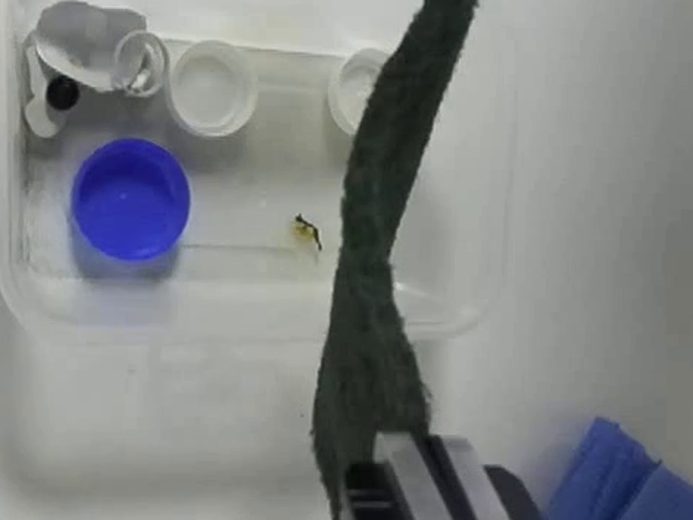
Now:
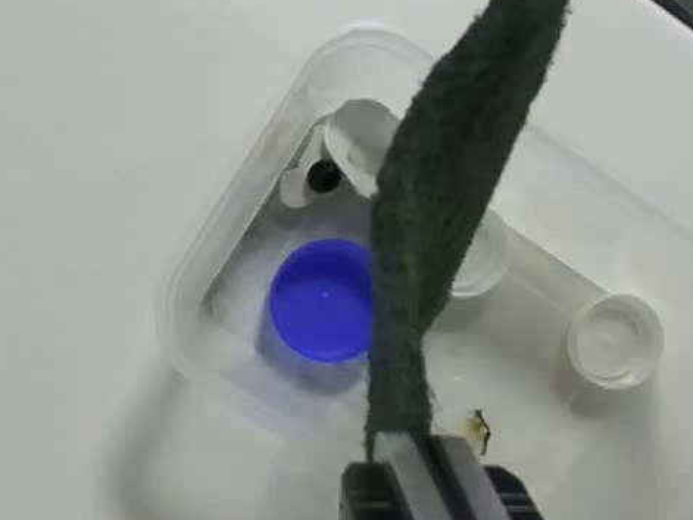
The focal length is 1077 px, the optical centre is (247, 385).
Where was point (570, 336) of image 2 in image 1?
[331, 107]
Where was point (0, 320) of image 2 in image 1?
out of view
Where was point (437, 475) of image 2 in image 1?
on the gripper
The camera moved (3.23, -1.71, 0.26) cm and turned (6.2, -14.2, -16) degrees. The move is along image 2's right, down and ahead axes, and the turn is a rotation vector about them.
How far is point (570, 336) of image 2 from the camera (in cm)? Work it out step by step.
Match in image 1: (331, 107)
Lens distortion: small
Corrected for the turn = (331, 107) rotated by (-6.2, 14.2, 16) degrees = (665, 288)
Disparity in x = 665 - 570 = 95 px
Pixels from centre = 665 - 247 = 418 px
Depth = (focal length * move right - pixels from centre * move ahead) / disparity = (1077 * 3.23 - 418 * 0.26) / 95 = (3478.71 - 108.68) / 95 = 3370.03 / 95 = 35.5 cm
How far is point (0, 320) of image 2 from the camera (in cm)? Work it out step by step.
Match in image 1: out of view, so can't triangulate
Depth by eye ≈ 34.1 cm
